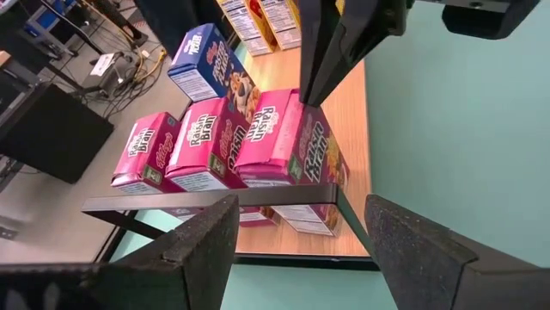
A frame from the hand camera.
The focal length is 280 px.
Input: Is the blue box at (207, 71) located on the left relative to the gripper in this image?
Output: yes
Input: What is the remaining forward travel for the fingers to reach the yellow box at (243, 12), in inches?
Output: 13.7 in
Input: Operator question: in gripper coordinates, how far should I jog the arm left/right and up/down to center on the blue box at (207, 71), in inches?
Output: left: 3.4 in / up: 1.6 in
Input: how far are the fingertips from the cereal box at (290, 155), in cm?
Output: 6.6 cm
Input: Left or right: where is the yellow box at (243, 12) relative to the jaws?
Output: left
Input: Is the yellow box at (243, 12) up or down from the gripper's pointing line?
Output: up
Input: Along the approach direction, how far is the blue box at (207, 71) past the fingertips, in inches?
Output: 8.5 in
